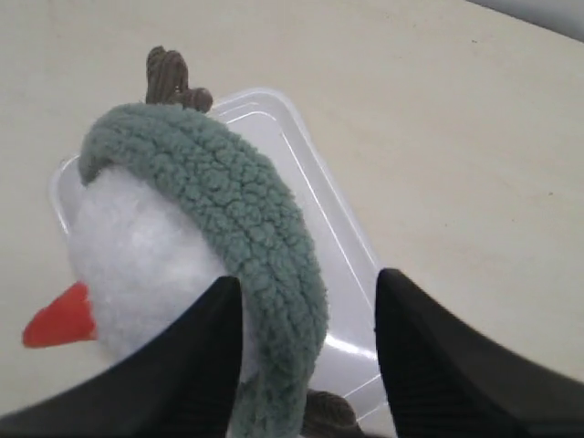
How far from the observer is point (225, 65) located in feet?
1.26

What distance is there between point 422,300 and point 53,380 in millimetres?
294

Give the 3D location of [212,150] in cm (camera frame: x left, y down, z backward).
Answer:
(2.5, -1.6, -14.5)

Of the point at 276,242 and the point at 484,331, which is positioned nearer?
the point at 276,242

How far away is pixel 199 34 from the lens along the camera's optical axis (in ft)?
1.27

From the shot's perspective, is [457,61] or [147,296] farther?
[457,61]

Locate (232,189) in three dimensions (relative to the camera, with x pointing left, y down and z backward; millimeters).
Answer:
(18, -4, -138)

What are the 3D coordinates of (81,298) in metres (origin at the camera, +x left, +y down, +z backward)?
(0.075, 0.035, -0.162)

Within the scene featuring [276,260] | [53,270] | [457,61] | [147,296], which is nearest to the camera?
[276,260]

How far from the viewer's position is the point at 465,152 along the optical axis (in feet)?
1.27

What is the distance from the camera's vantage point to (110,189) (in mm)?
164

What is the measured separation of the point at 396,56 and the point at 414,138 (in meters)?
0.08

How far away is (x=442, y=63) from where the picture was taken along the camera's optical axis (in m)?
0.41

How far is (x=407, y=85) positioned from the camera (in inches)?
15.76

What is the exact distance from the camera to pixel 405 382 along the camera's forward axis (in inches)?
3.72

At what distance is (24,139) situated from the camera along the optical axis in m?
0.34

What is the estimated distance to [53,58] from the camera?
0.36 m

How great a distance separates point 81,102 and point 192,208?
265mm

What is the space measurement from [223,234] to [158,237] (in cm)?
3.2

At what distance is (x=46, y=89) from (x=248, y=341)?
314 millimetres

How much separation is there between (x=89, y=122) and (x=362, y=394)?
0.950ft

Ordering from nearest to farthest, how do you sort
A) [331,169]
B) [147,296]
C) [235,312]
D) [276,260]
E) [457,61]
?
[235,312] < [276,260] < [147,296] < [331,169] < [457,61]

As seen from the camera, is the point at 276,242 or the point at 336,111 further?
the point at 336,111
